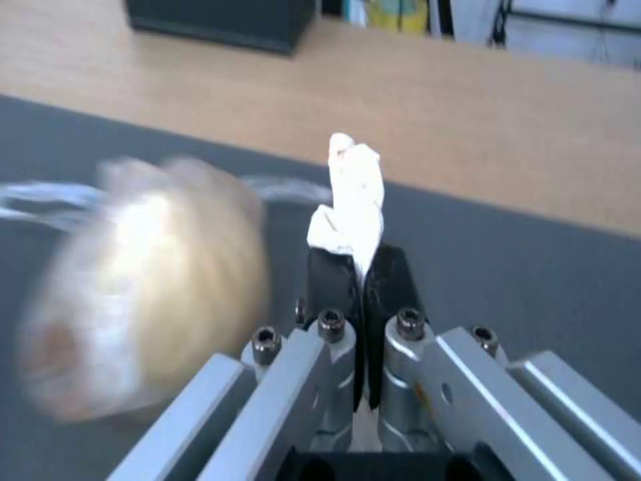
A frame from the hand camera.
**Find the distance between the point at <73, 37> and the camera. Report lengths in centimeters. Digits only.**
32.6

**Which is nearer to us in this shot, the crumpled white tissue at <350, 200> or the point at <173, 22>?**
crumpled white tissue at <350, 200>

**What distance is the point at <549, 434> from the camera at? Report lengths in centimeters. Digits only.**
5.6

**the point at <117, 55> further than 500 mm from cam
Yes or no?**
No

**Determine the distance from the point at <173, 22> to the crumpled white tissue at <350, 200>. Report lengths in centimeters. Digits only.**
33.4

